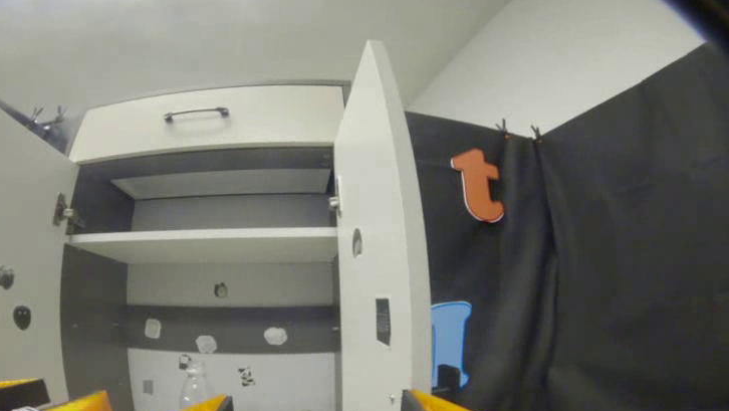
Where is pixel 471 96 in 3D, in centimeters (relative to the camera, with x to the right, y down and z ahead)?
(70.0, -80.6, 190.0)

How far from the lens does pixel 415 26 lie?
1.838 meters

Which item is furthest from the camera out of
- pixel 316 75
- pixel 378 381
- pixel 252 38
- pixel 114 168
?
pixel 316 75

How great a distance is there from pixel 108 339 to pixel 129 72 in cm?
206.4

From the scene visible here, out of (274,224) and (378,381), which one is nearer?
(378,381)

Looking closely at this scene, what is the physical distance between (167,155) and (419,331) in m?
0.496

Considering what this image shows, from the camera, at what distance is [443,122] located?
115.6cm

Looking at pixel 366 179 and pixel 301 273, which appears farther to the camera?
pixel 301 273

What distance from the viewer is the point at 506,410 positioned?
781 millimetres

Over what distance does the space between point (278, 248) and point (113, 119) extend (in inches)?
17.04

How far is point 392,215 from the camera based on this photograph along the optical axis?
0.830ft

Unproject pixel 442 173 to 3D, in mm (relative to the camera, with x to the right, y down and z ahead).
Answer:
(253, -123, 1020)

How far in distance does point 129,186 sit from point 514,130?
1.533 m

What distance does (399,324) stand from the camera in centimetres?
22.3

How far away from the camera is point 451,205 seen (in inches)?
38.52

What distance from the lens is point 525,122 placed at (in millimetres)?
1439

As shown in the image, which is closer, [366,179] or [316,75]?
[366,179]

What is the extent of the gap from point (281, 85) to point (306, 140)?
0.533ft

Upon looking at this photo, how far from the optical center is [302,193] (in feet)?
2.426

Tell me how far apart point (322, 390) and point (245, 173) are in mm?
565

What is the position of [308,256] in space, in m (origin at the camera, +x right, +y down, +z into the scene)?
(-0.109, 0.114, 0.614)

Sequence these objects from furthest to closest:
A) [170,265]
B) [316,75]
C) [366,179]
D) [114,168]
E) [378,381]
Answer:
[316,75]
[170,265]
[114,168]
[366,179]
[378,381]

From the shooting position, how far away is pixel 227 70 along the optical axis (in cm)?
190.9
